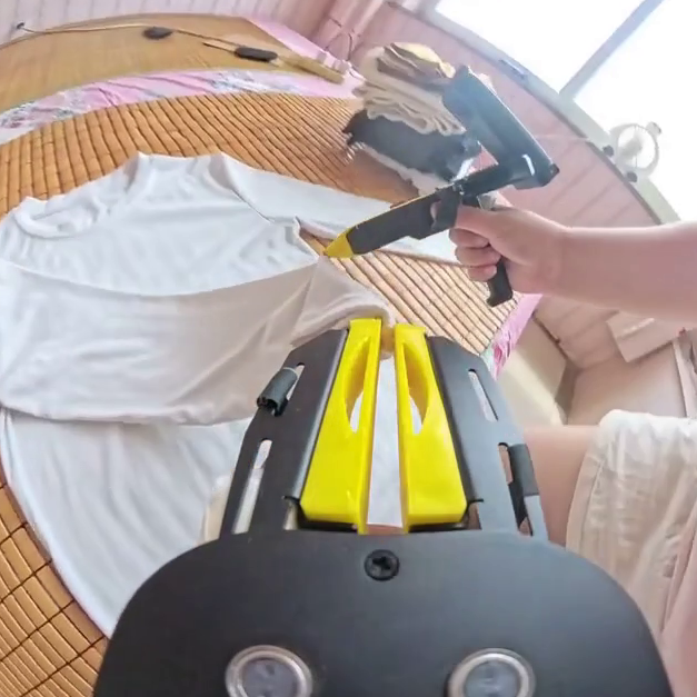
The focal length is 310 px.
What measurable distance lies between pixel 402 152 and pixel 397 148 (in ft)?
0.058

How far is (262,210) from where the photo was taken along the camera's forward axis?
48.4 centimetres

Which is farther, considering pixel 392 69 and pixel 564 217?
pixel 564 217

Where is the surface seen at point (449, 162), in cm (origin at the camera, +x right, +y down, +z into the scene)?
(24.0, -45.6, 65.8)

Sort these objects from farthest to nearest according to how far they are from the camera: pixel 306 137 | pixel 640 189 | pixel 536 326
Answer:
pixel 536 326
pixel 640 189
pixel 306 137

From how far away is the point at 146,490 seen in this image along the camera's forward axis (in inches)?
10.34

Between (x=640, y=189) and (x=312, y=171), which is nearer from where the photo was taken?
(x=312, y=171)

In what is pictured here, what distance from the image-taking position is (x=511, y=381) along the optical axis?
1.401 m

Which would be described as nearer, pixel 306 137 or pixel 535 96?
pixel 306 137

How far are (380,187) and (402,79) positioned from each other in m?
0.267

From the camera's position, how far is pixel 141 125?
1.555ft

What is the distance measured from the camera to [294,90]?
31.43 inches

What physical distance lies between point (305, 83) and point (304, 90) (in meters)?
0.084

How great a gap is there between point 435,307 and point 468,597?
1.766 ft

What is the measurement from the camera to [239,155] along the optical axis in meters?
0.542

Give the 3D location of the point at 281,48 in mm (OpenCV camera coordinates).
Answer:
(-358, -1316, 989)

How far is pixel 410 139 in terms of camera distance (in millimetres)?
625

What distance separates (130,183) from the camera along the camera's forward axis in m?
0.400

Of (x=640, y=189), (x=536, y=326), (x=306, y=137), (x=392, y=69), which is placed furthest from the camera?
(x=536, y=326)

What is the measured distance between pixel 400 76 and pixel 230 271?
0.583 metres

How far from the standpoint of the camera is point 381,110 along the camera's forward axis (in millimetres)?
605

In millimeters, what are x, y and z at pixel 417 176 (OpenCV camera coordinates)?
(163, -428, 693)

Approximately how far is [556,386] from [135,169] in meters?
1.990
